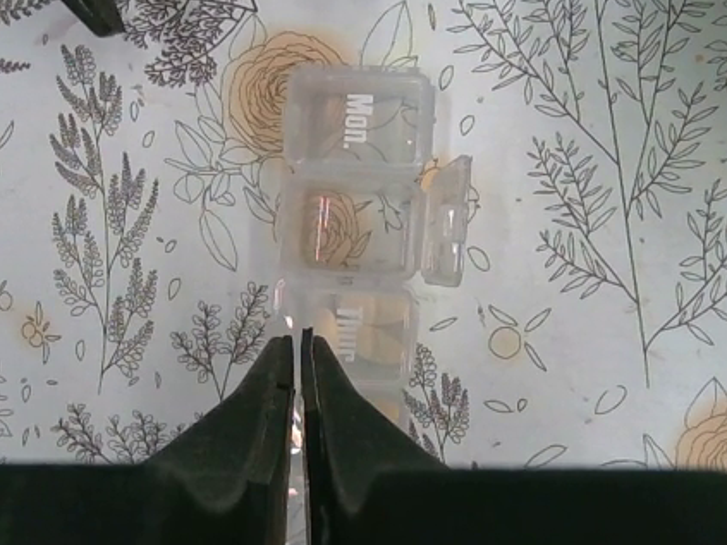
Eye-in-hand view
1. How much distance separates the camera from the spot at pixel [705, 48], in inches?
Its depth is about 7.8 inches.
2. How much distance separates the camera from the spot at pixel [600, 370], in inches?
Its depth is about 7.9 inches.
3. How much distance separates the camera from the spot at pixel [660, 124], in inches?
Its depth is about 7.8 inches.
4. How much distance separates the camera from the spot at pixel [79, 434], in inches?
Its depth is about 8.2 inches.
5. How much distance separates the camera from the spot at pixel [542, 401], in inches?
Its depth is about 7.9 inches.
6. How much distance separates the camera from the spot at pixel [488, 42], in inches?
Its depth is about 7.9 inches.
